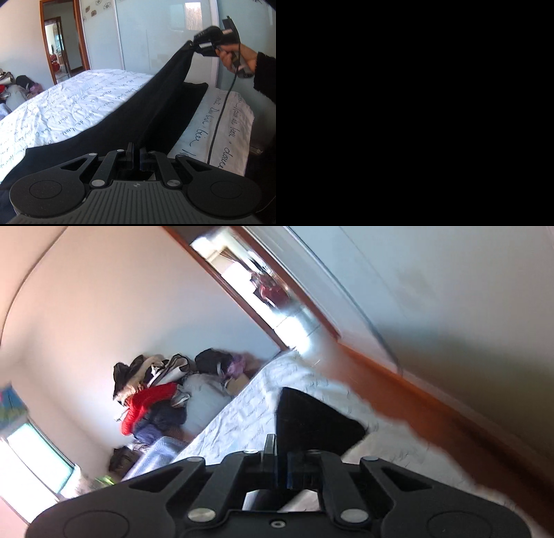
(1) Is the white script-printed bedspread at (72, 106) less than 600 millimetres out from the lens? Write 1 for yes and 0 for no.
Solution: 1
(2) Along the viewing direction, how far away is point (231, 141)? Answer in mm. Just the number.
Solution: 202
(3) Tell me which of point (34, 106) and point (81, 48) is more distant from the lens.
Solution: point (81, 48)
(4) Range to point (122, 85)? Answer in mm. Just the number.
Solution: 486
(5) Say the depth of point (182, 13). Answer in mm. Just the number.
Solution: 504
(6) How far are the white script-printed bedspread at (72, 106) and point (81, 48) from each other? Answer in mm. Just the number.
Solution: 1412
